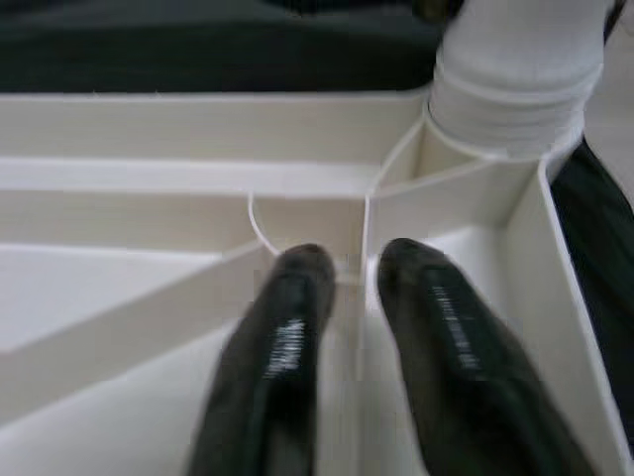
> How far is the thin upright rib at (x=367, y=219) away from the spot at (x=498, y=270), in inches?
2.2 inches
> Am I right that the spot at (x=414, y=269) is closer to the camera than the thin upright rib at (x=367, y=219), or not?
yes
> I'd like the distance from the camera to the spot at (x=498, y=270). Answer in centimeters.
14.5 centimeters
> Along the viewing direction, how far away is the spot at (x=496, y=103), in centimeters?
13.5 centimeters
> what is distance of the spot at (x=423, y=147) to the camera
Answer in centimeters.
16.8 centimeters
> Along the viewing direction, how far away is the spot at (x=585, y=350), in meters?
0.092 meters
